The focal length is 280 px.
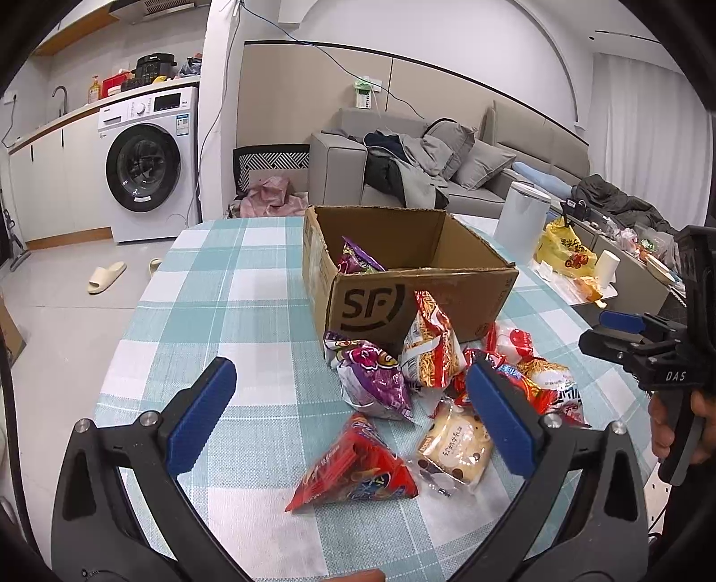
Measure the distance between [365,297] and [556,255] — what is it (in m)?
1.04

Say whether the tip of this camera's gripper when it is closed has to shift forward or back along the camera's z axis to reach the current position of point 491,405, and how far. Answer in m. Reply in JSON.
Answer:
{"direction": "back", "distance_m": 0.046}

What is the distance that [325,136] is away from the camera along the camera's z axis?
1843 mm

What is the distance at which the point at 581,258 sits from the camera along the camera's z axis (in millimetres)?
856

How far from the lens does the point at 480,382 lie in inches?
3.72

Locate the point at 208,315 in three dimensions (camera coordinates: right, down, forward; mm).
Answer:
(-212, 51, 370)

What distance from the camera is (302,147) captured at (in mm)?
2208

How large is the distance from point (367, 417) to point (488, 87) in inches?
127.62

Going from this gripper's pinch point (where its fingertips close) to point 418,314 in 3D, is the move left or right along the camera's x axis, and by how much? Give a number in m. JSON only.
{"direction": "right", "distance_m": 0.073}

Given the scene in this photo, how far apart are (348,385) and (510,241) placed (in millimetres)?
919

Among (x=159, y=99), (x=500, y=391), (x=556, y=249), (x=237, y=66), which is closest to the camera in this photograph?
(x=500, y=391)

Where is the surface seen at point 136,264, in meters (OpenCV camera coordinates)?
(-1.406, -0.105, 1.405)

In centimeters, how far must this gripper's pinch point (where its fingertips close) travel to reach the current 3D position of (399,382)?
17.1

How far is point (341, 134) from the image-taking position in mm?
2013

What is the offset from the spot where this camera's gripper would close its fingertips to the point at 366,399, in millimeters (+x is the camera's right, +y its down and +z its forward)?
(15, 78, 114)

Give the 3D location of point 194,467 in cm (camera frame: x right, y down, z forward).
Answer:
(-15.0, 17.9, 18.8)

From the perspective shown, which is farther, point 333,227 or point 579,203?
point 579,203

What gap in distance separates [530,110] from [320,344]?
3.66 meters

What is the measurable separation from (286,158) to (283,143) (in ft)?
0.46

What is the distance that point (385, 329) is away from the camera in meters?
0.32

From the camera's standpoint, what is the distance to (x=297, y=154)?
222.2 centimetres

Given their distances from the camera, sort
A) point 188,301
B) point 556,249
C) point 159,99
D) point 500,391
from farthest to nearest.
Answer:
point 159,99 > point 556,249 > point 188,301 > point 500,391

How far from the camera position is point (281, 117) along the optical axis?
2.02 meters

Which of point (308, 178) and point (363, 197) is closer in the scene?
point (363, 197)

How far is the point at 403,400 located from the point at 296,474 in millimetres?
134

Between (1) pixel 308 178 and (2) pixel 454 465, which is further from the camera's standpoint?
(1) pixel 308 178

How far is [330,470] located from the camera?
0.16 meters
